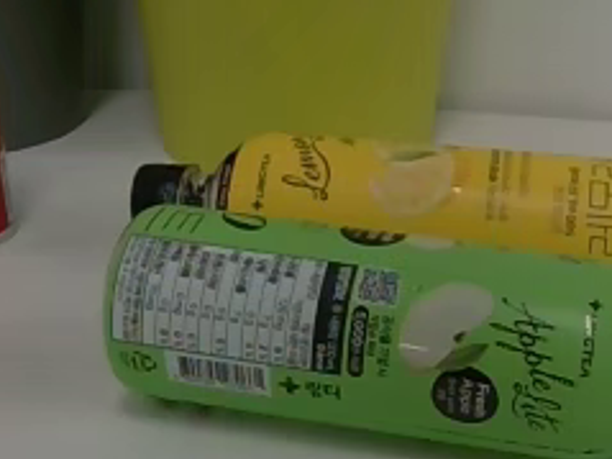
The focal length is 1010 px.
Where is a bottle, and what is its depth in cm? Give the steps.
Position in the image: (303, 321)
Opposite edges: (428, 437), (457, 244)
Size in the image = sqrt((457 - 428)^2 + (437 - 244)^2) = 195 px
Real size: about 5.9 cm
Distance = focal length * real size / size in the image = 1010 * 5.9 / 195 = 30.6 cm
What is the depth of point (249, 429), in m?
0.328
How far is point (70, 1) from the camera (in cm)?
56.6
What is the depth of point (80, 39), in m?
0.589
